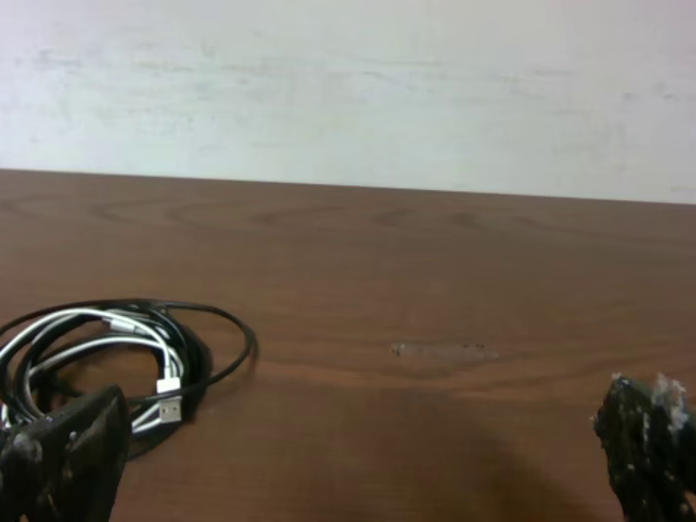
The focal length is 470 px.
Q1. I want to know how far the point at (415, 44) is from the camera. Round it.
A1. About 52 centimeters.

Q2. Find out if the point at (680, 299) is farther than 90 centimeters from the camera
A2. No.

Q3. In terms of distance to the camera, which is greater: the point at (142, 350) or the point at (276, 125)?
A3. The point at (276, 125).

